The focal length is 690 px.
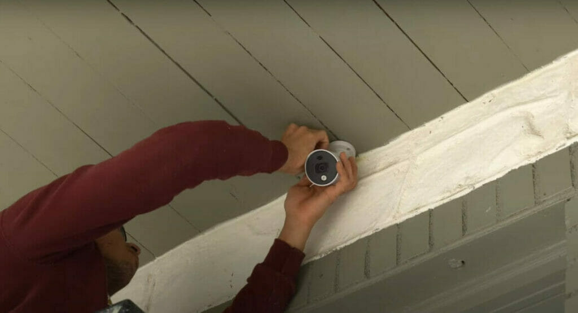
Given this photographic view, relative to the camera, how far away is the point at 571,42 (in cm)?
165

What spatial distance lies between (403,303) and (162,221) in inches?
33.8

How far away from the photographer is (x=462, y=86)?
174 centimetres

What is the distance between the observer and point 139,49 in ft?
5.66

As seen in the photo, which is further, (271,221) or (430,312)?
(271,221)

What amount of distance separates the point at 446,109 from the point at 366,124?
0.70 feet

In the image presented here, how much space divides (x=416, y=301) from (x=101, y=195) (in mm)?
749

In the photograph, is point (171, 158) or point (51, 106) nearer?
point (171, 158)

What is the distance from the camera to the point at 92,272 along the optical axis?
1673 mm

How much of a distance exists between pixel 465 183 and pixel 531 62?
338 millimetres

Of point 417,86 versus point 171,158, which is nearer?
point 171,158

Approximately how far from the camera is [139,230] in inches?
85.6

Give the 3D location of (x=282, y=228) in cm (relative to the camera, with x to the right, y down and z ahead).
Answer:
(-2, 20, 194)

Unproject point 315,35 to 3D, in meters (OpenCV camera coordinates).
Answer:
(0.06, -0.29, 1.66)

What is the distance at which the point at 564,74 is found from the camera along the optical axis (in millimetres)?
1657

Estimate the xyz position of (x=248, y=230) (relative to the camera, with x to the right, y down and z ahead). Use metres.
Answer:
(-0.12, 0.22, 2.08)

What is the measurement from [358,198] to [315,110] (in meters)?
0.27

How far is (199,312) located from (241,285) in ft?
0.56

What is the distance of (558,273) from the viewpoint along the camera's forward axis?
4.59 ft

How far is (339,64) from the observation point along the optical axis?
5.61 ft

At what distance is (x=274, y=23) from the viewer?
1646 mm
